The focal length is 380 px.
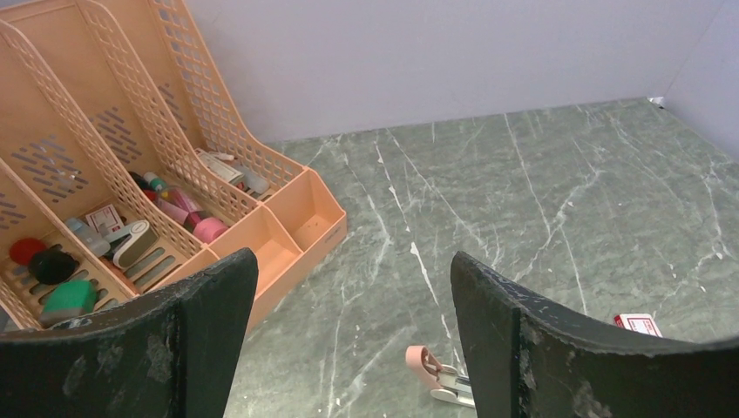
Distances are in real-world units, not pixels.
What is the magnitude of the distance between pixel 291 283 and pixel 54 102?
1.122 ft

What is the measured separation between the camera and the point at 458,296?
13.5 centimetres

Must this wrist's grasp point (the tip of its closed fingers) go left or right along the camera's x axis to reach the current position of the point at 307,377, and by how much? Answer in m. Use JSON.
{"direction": "left", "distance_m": 0.059}

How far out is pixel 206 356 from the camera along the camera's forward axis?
102 millimetres

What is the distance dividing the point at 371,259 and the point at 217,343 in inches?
15.67

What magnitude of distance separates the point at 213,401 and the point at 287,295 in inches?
14.40

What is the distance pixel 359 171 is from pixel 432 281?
0.23 metres

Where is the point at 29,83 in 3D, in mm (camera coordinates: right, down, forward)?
(-382, -144, 419)

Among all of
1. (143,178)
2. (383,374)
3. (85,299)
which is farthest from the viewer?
(143,178)

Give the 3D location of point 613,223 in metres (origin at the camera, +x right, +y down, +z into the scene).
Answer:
(0.358, 0.018, 0.546)

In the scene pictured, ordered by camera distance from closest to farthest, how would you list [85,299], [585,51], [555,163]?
[85,299]
[555,163]
[585,51]

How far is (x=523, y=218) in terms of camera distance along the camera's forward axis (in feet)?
1.81

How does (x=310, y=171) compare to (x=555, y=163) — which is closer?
(x=310, y=171)

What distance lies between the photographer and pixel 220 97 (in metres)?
0.51

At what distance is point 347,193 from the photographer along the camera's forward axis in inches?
23.19

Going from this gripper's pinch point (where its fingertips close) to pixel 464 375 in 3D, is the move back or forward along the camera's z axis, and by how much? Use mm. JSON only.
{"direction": "forward", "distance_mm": 249}

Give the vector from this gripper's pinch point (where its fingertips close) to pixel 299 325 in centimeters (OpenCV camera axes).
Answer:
(-7.5, 11.5, 28.9)

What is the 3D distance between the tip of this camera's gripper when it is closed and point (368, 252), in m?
0.36

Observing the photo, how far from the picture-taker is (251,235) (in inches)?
17.94

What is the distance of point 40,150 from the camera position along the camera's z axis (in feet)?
1.50

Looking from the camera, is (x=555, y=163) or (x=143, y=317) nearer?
(x=143, y=317)

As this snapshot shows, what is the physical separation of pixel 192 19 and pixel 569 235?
569 millimetres

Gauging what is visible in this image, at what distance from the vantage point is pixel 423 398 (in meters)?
0.38

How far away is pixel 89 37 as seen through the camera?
447mm

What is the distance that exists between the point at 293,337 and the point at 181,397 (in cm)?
35.6

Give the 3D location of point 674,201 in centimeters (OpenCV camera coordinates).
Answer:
(47.5, -1.5, 57.8)

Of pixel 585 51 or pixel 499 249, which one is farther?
pixel 585 51
